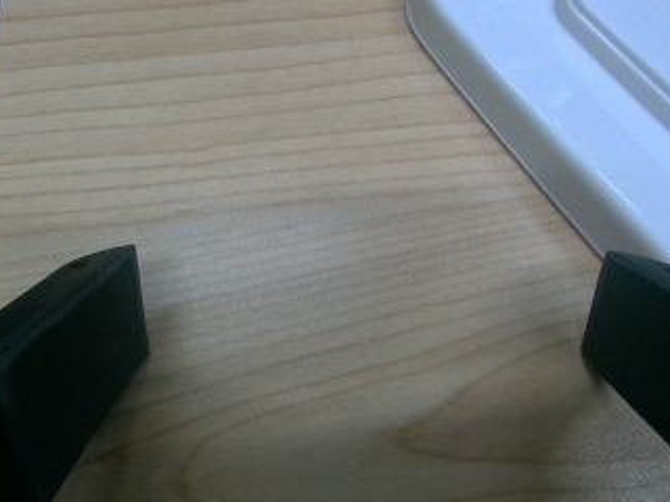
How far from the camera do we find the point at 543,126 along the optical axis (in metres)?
0.116

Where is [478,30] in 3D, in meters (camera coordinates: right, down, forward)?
(0.041, -0.063, 0.129)

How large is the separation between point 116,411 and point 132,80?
0.296 feet

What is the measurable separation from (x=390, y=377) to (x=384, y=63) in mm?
90

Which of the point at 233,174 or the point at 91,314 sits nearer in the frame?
the point at 91,314

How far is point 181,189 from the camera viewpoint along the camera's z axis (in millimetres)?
113

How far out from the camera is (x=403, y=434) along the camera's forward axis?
92 millimetres

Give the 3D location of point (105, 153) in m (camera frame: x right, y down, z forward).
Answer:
(-0.060, -0.025, 0.117)

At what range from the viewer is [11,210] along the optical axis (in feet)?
0.357

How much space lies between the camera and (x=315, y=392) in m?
0.094

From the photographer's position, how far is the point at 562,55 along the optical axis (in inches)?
5.27

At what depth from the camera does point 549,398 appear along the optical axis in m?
0.096

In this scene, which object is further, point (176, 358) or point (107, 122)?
point (107, 122)

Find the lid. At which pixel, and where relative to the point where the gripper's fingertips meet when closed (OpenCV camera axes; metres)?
(614, 126), offset (0.066, -0.040, 0.006)

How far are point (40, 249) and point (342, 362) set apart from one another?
0.247 ft

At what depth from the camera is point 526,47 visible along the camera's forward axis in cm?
12.9

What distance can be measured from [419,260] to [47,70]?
119 mm

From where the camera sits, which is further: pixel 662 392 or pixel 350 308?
pixel 350 308
